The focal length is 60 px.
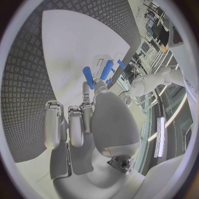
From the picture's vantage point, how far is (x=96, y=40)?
91 mm

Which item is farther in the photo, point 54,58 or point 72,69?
point 72,69

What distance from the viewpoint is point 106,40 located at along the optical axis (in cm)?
10.9

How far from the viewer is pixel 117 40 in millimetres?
133

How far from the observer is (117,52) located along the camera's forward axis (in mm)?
188

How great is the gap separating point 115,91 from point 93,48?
111.9 centimetres

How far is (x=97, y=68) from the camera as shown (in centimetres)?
15.5

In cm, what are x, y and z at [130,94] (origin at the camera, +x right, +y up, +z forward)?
(22.4, 2.5, 33.6)

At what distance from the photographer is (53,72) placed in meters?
0.07

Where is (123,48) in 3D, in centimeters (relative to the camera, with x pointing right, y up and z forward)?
(12.2, 19.0, 20.0)

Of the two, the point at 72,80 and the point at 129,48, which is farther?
the point at 129,48

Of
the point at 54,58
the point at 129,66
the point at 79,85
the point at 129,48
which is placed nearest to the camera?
the point at 54,58

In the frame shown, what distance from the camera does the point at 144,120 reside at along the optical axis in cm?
109.3

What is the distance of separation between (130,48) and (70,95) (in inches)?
16.38

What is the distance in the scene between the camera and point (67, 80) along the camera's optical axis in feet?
0.37

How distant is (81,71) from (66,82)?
40 millimetres

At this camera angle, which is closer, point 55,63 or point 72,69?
point 55,63

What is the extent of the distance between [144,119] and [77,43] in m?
1.71

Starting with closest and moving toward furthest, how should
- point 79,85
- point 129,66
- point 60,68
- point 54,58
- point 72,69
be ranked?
point 54,58 < point 60,68 < point 72,69 < point 79,85 < point 129,66

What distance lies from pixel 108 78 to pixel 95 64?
0.667ft

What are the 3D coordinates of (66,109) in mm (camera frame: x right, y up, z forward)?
(-121, -32, 198)

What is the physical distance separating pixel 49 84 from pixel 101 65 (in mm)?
135

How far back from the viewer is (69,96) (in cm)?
16.2
